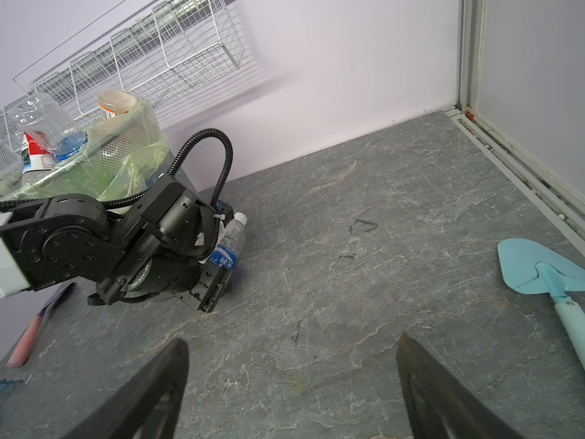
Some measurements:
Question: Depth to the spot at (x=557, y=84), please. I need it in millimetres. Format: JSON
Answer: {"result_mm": 357}

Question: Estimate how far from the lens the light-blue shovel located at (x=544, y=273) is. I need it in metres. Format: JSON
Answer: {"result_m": 0.263}

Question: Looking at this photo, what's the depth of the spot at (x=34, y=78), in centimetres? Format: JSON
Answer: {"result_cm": 60.5}

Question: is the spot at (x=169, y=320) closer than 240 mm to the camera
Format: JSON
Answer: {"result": false}

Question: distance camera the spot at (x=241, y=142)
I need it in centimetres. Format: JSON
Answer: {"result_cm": 69.6}

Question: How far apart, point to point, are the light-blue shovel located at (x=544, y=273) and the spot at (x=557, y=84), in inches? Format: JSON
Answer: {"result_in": 11.3}

